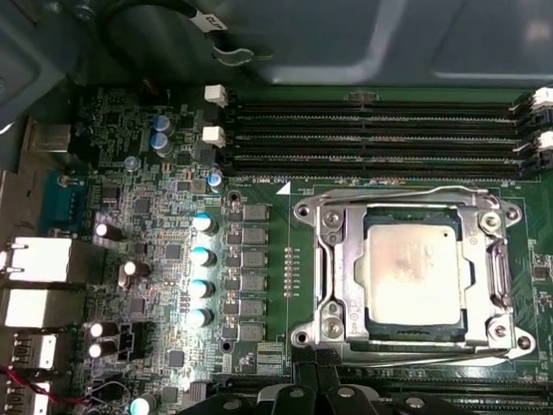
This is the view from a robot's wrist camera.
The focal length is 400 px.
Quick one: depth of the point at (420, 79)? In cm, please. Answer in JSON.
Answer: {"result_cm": 18.7}
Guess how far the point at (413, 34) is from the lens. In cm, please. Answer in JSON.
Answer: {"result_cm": 15.7}
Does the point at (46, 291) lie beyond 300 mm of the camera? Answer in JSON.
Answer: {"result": false}
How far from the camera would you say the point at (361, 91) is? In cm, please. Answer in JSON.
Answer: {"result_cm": 19.1}
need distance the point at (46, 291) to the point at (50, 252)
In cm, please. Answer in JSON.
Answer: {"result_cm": 1.5}
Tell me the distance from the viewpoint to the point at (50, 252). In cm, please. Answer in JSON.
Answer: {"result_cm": 15.3}
